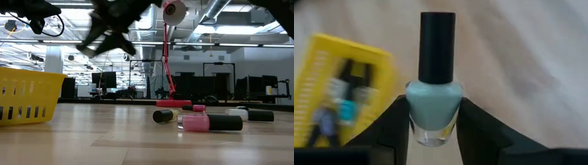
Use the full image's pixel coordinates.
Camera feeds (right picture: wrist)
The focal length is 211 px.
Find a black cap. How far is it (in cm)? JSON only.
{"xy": [437, 46], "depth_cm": 8.9}
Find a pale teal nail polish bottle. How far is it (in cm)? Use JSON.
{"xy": [432, 107], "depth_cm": 9.3}
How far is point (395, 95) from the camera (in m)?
0.249
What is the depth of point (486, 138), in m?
0.066
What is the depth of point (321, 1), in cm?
33.8
